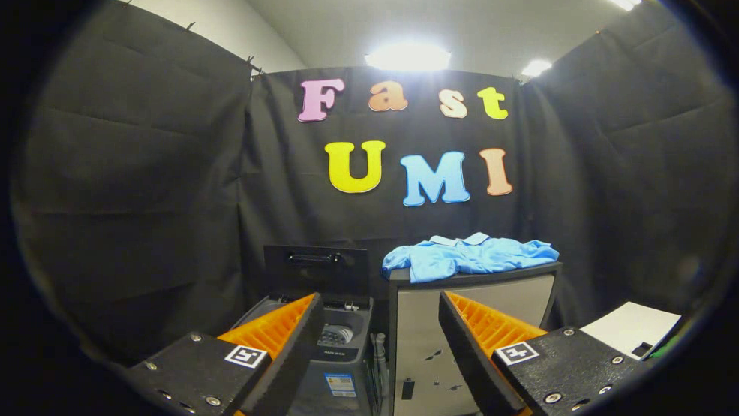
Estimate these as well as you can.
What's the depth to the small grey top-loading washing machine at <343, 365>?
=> Approximately 43.1 centimetres.
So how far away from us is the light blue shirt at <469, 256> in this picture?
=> Its depth is about 52.9 centimetres.
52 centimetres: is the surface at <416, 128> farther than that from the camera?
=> yes
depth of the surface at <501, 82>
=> Its depth is about 130.7 centimetres.
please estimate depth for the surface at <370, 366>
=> The depth is 61.0 centimetres.
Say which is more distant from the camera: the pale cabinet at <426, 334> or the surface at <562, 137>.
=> The surface at <562, 137> is more distant.
